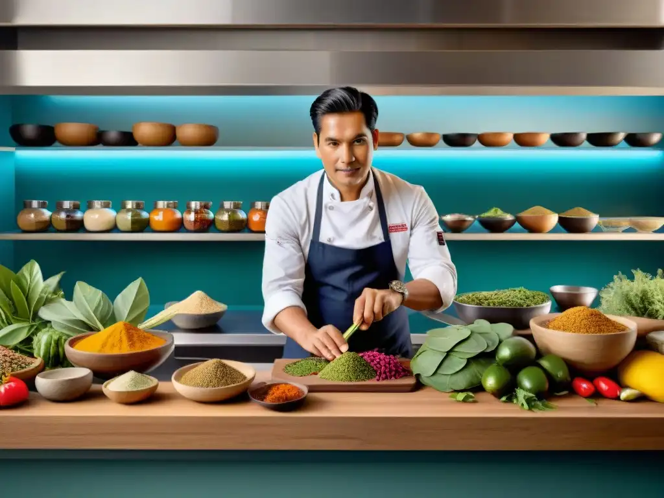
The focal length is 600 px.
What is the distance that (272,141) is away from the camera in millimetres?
3869

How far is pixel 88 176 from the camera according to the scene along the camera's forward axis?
3.92 metres

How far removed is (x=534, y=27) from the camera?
3447 mm

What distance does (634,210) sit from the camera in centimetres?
400

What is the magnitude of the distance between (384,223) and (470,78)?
132cm

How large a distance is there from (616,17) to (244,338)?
2.70 metres

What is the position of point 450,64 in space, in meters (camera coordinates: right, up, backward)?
(0.66, 1.02, -3.28)

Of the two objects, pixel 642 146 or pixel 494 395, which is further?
pixel 642 146

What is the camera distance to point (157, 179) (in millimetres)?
3906

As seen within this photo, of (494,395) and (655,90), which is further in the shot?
(655,90)

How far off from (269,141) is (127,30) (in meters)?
1.07

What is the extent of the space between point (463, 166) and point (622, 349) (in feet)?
8.47

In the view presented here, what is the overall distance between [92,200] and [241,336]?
1.33 metres

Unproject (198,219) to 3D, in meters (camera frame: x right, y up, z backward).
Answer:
(-0.77, 0.17, -3.45)

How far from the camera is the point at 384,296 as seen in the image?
1.84m

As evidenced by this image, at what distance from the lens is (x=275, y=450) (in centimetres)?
140

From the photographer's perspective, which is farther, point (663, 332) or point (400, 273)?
point (400, 273)

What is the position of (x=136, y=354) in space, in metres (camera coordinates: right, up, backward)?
(-0.52, -0.28, -1.59)

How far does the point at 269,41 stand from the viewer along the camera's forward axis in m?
3.55

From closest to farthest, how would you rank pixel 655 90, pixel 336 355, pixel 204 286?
1. pixel 336 355
2. pixel 655 90
3. pixel 204 286

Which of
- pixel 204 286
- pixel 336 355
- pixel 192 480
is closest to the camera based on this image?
pixel 192 480

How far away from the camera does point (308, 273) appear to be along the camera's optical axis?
2.46 metres

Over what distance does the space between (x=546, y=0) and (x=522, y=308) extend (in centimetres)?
190
